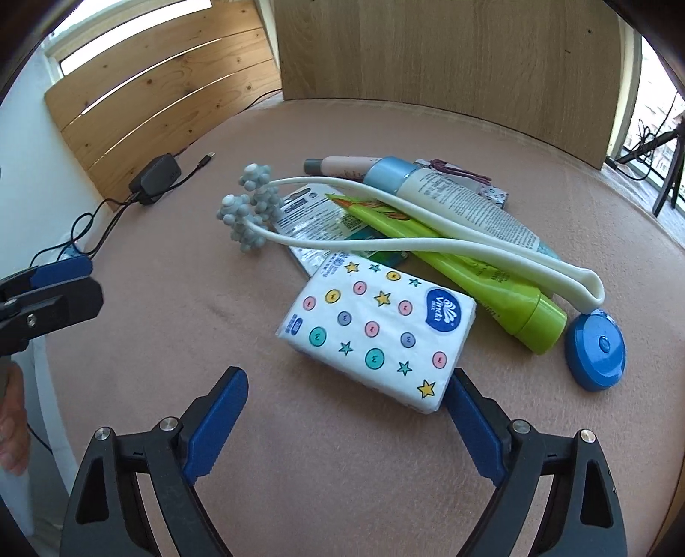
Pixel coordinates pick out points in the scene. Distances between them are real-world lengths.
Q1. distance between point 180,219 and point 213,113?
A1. 31.2 centimeters

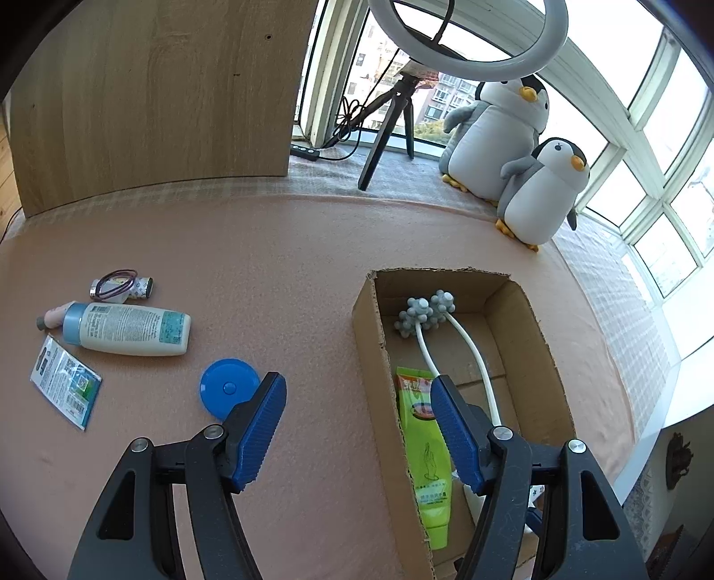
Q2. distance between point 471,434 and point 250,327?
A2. 20.3 centimeters

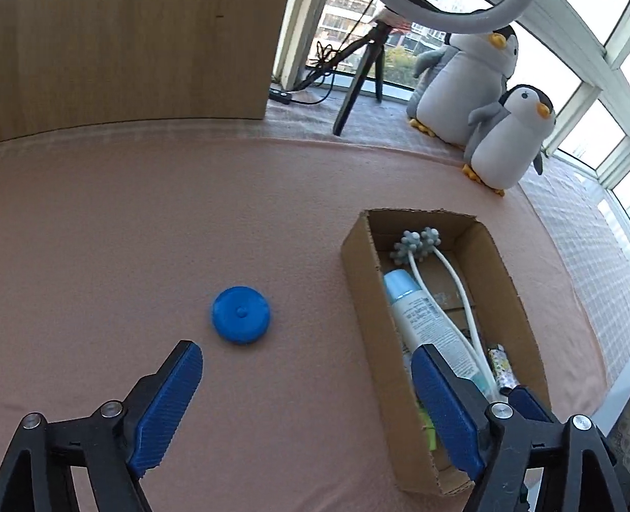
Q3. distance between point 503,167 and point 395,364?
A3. 41.5 centimeters

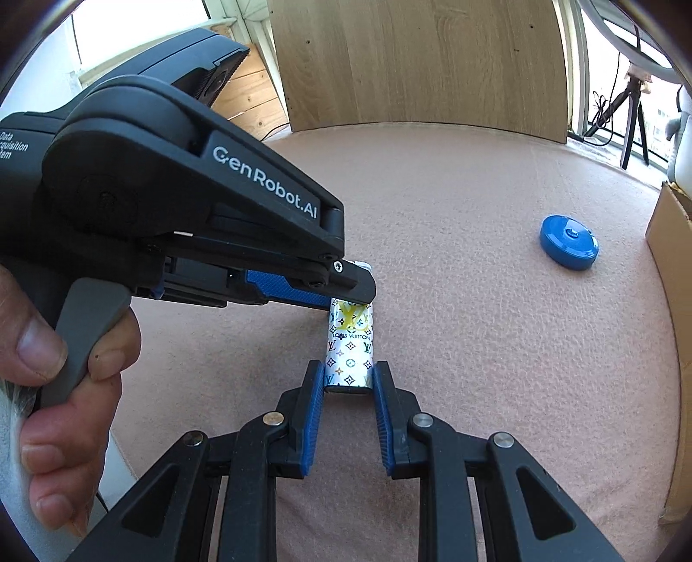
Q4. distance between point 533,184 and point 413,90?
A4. 32.5 centimeters

